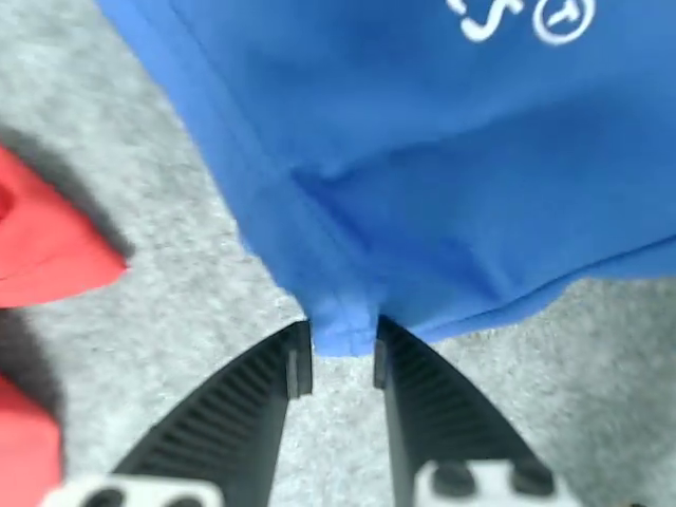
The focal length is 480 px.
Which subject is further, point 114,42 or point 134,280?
point 134,280

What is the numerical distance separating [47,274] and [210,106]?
80 mm

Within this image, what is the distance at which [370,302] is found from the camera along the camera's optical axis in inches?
5.79

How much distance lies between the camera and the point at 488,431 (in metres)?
0.088

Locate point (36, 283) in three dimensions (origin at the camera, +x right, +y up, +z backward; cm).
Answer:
(-10.3, -1.0, -16.5)

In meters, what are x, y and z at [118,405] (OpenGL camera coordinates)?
(-0.092, -0.064, -0.203)

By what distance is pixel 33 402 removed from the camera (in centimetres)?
18.6

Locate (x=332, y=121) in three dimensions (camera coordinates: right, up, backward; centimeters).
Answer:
(-0.1, 4.1, -14.9)

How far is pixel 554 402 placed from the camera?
0.641 feet

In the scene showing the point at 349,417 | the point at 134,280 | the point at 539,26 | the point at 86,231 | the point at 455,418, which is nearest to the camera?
the point at 455,418

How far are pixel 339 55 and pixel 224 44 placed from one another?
3.5 centimetres

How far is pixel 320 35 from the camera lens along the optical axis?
141 mm

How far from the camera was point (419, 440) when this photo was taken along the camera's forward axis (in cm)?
8.7

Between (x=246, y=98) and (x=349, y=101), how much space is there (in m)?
0.032

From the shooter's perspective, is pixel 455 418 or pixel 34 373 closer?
pixel 455 418

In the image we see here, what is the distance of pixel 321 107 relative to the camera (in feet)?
0.485

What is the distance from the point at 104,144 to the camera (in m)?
0.162

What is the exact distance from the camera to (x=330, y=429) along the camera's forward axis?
20.4 cm

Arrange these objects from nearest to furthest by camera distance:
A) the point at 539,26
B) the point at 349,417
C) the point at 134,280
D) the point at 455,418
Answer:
the point at 455,418, the point at 539,26, the point at 134,280, the point at 349,417

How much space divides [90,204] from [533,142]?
0.149 metres

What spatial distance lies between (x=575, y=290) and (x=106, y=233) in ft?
0.569

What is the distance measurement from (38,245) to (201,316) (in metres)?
0.060

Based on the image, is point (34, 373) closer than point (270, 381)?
No
